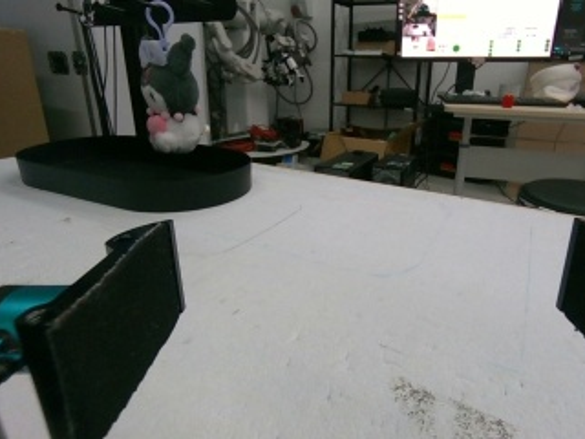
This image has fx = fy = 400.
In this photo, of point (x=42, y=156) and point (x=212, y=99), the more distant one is point (x=212, y=99).
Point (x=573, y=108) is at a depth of 1.3m.
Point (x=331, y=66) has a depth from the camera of 3.0m.
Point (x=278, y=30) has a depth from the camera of 3.0m.
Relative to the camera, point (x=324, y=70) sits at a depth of 3.3m.
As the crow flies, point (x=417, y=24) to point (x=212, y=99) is 1.9m.
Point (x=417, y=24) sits 1.6m from the camera.
